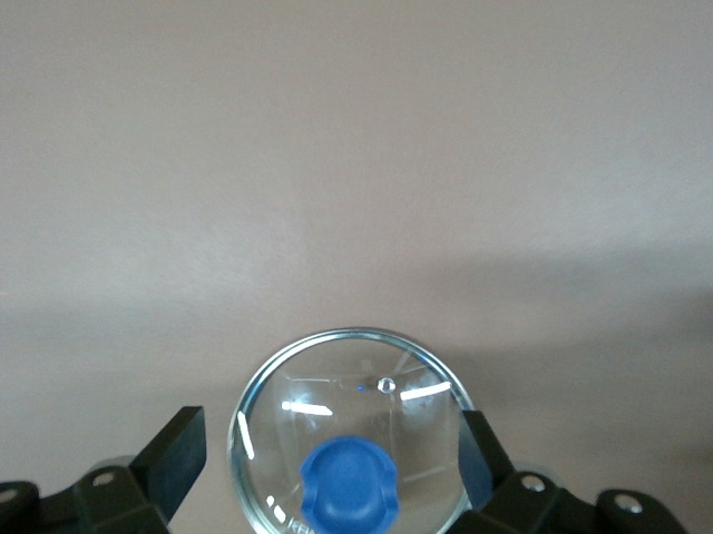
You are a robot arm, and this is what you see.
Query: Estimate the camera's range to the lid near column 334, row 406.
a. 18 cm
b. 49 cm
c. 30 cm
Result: c
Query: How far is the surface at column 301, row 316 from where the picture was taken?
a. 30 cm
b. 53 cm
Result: a
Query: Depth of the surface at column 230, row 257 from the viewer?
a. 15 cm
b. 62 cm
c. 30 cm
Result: c
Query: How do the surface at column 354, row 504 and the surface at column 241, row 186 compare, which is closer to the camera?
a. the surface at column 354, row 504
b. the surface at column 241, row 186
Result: a
